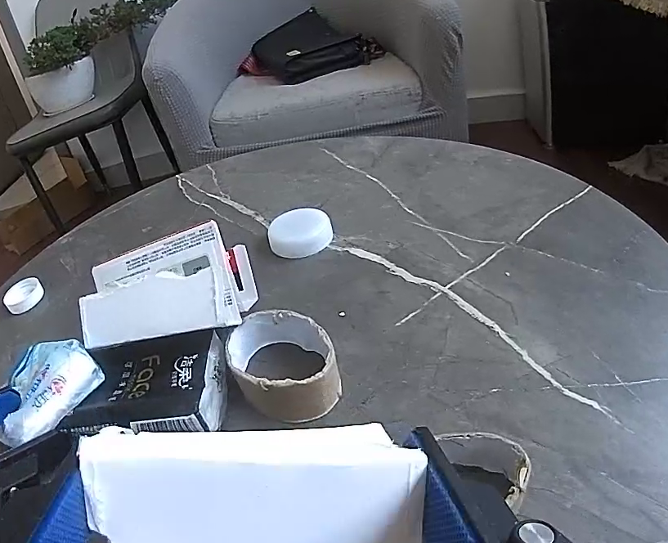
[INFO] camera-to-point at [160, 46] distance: 1000 millimetres.
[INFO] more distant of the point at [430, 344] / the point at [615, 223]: The point at [615, 223].
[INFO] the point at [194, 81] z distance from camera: 1029 millimetres.
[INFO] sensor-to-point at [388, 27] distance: 1172 millimetres.
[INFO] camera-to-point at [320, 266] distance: 287 millimetres.
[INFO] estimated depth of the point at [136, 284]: 215 millimetres.
